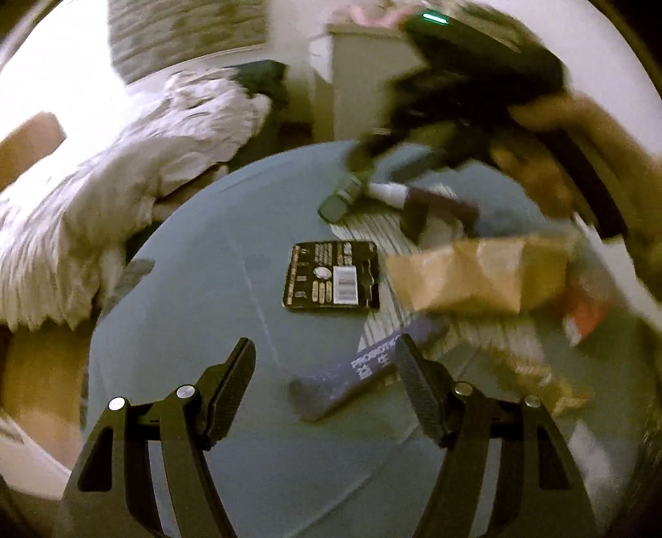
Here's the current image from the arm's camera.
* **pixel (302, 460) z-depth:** 10 centimetres
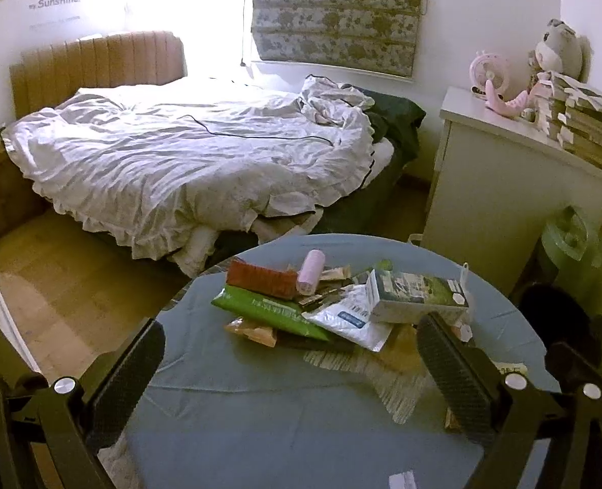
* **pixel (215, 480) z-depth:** 22 centimetres
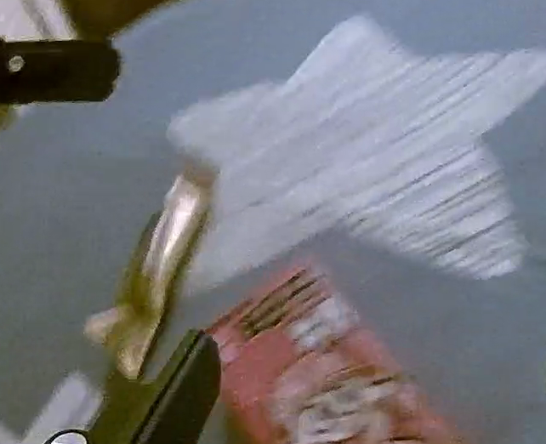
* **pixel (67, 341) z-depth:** 24 centimetres
